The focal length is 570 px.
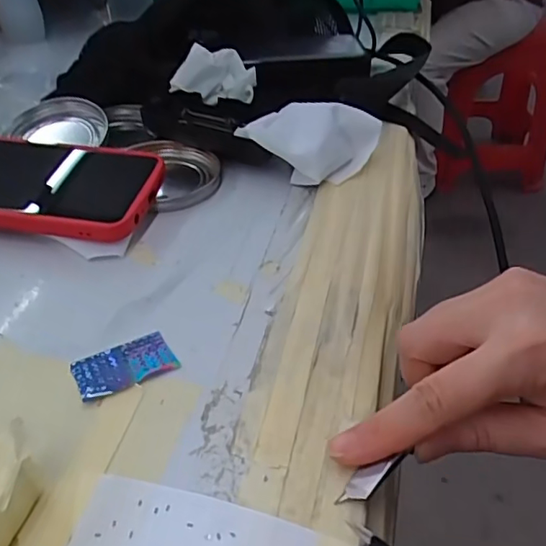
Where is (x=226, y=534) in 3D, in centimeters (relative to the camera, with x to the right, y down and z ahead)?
(-1.7, 9.4, 20.4)

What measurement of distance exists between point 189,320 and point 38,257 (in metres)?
0.106

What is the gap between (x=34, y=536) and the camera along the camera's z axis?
0.202 m

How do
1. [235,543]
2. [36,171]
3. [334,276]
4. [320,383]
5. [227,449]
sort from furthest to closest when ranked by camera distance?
[36,171] > [334,276] > [320,383] > [227,449] > [235,543]

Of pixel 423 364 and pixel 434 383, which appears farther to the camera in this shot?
pixel 423 364

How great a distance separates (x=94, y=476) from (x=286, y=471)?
0.245 feet

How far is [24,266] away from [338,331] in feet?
0.598

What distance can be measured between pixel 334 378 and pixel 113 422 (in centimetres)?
9.8

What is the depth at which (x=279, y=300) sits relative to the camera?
0.298 meters

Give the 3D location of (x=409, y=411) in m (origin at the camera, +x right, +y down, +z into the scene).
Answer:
(0.051, 0.052, 0.213)

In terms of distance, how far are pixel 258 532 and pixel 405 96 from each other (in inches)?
15.87

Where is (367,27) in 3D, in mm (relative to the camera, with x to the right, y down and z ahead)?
(80, -209, 482)

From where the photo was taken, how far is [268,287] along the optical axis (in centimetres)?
30.8

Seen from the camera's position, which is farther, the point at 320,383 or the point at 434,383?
the point at 320,383

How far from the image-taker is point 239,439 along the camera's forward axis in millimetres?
234

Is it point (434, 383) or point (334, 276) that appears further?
point (334, 276)

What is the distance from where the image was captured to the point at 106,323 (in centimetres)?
28.8

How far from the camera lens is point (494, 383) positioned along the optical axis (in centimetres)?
20.7

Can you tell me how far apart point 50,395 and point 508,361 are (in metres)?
0.191

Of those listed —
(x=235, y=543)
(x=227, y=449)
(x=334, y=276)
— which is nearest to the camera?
(x=235, y=543)

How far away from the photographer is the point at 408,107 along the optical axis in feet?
1.638

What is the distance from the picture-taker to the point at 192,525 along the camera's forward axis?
20.7cm

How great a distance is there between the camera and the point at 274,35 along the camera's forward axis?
550mm
